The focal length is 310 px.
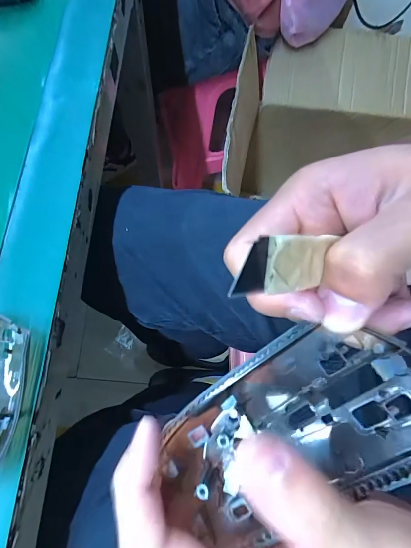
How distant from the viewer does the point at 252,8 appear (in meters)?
0.585

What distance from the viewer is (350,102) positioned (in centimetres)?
74.1

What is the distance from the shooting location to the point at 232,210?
36.0cm

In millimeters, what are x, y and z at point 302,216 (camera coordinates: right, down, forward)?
(38, -23, 131)

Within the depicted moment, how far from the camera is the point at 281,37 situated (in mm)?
676

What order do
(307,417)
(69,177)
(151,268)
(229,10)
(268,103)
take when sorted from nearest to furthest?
1. (307,417)
2. (69,177)
3. (151,268)
4. (229,10)
5. (268,103)

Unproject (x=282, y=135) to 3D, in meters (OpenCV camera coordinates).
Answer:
(0.178, -0.330, 0.776)

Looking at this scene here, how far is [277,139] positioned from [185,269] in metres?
0.583

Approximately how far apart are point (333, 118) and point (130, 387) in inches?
34.70

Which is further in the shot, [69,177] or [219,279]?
[219,279]

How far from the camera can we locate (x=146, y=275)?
0.328 meters

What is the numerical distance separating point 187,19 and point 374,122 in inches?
19.00

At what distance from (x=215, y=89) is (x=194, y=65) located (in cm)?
9.5

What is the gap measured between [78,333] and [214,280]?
716 mm

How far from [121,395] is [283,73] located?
92.5 centimetres

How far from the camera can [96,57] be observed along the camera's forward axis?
0.302 m

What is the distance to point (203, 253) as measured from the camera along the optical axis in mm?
331

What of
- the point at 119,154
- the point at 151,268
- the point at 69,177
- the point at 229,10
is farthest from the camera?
the point at 119,154

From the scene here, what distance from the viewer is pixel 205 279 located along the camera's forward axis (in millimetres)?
334

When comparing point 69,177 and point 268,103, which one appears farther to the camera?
point 268,103

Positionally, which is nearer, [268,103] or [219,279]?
[219,279]

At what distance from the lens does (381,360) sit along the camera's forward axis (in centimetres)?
12.6

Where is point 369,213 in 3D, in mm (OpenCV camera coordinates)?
(62, -23, 128)
